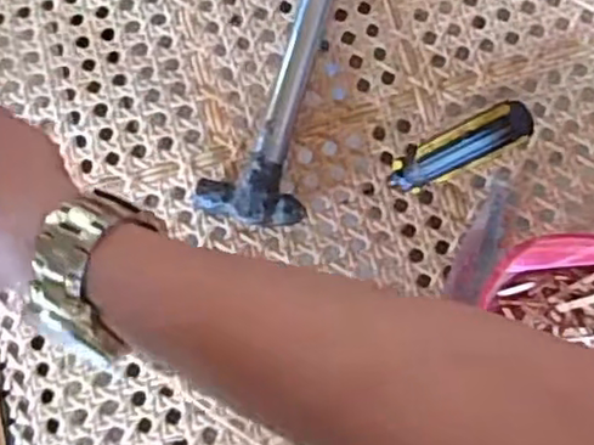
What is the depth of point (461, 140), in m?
0.40
